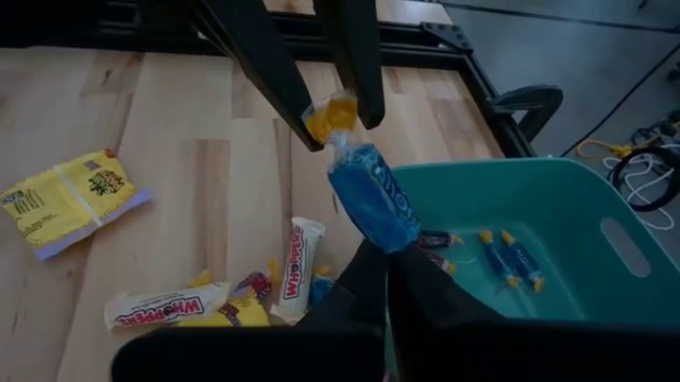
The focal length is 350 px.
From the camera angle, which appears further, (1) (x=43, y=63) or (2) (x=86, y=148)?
(1) (x=43, y=63)

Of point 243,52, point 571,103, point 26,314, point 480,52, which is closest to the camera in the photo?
point 243,52

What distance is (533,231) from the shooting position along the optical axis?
0.317 m

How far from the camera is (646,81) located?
2.378 metres

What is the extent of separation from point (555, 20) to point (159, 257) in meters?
3.377

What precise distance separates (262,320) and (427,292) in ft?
0.599

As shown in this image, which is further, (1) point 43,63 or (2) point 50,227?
(1) point 43,63

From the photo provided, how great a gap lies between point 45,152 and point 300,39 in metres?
0.279

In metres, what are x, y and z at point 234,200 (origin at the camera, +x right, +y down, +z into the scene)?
(-0.091, 0.006, 0.289)

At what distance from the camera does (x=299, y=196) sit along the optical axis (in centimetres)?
30.2

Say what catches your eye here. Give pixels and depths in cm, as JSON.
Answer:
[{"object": "teal bin", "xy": [553, 191], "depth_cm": 29.1}, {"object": "blue wrapped candy", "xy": [371, 198], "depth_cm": 9.1}]

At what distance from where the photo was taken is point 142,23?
371 mm

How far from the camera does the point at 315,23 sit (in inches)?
17.17

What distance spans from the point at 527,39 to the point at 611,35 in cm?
90.3

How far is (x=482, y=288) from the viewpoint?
0.280 meters

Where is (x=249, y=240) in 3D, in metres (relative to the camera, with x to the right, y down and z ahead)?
(-0.074, 0.037, 0.270)

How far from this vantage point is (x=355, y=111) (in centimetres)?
9.5

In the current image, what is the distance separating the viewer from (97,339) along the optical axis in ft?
0.698
